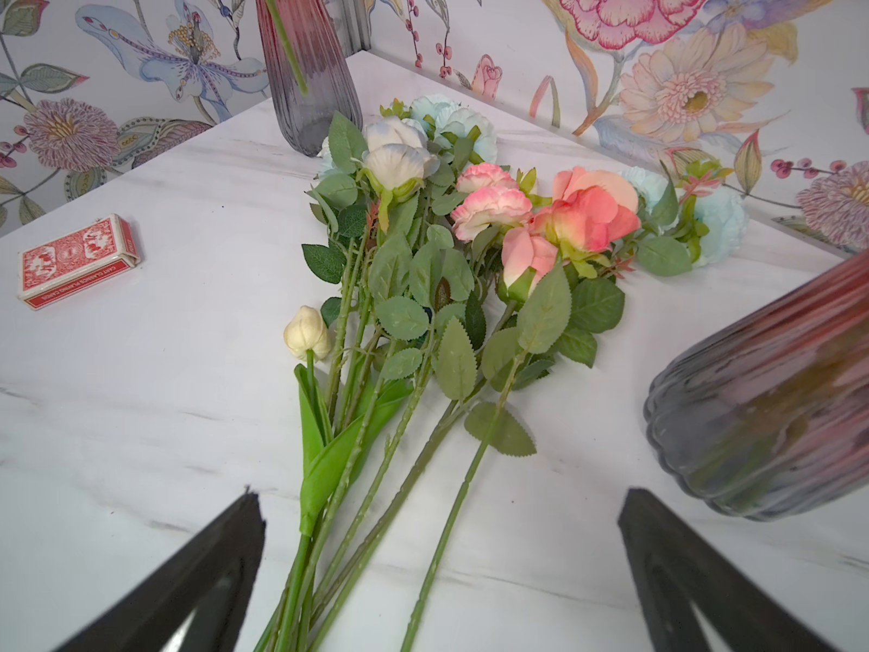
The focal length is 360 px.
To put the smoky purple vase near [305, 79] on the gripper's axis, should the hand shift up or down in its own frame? up
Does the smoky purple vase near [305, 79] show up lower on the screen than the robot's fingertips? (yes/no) no
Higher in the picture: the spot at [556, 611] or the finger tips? the finger tips
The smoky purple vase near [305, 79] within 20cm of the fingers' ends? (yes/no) no
